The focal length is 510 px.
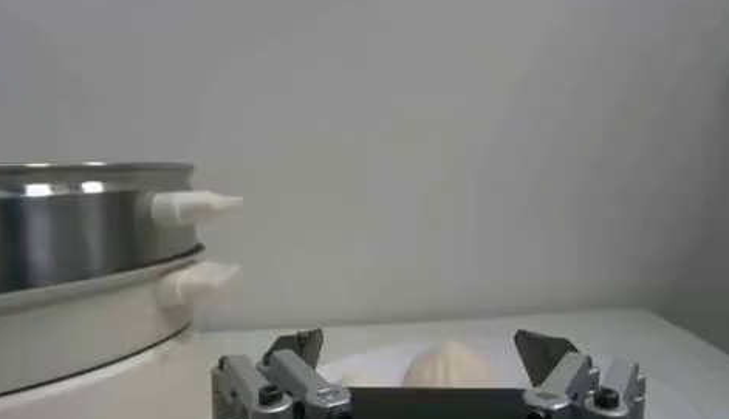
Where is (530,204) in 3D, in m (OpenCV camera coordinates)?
(0.232, -0.006, 0.703)

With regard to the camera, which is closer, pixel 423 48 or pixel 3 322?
pixel 3 322

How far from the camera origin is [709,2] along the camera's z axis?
67.3cm

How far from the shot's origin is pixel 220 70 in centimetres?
69.1

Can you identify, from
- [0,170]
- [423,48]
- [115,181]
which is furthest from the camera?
[423,48]

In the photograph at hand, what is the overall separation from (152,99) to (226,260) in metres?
0.235

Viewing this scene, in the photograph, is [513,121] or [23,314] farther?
[513,121]

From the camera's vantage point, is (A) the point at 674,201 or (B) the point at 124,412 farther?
(A) the point at 674,201

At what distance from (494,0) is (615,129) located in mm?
241

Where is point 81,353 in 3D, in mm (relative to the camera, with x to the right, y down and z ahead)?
(-175, 89, 325)

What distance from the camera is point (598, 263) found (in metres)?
0.714

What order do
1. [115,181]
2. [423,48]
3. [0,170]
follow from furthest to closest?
[423,48], [115,181], [0,170]

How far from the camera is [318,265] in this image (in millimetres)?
711

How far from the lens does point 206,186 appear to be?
2.313 ft

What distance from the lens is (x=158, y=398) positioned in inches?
14.57

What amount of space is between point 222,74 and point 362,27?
7.68 inches

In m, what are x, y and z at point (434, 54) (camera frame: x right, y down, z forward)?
(0.093, -0.204, 0.677)

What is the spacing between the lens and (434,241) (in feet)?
2.319

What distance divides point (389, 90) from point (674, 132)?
1.324 feet

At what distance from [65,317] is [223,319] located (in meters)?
0.410

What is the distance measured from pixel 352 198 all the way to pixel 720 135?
0.528 meters

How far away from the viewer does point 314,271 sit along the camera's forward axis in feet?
2.338

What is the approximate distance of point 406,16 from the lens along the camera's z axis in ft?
2.203
